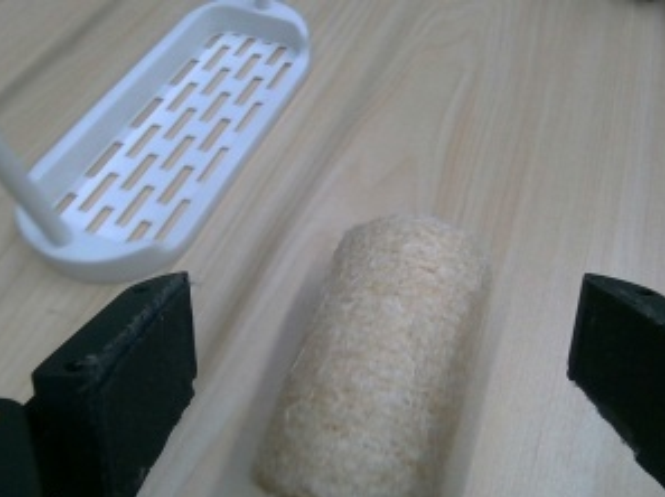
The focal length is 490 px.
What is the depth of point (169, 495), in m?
0.143
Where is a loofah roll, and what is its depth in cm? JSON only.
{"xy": [359, 437], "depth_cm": 10.9}
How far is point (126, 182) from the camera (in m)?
0.203
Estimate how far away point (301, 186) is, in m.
0.206
